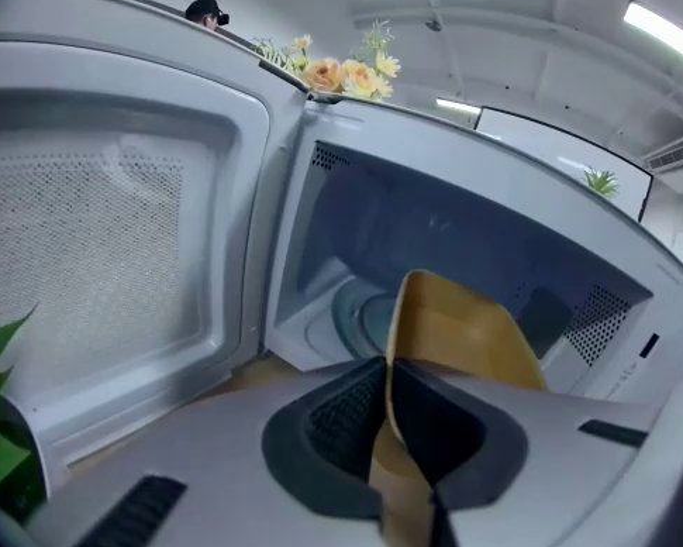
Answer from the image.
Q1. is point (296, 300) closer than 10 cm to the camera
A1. no

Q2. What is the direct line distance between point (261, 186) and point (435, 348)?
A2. About 17.9 cm, straight-line.

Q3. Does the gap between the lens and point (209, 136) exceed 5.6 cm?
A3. yes

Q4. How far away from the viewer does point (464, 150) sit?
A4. 9.5 cm or so.

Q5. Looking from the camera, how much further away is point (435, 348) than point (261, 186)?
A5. The gap is 3.1 cm.

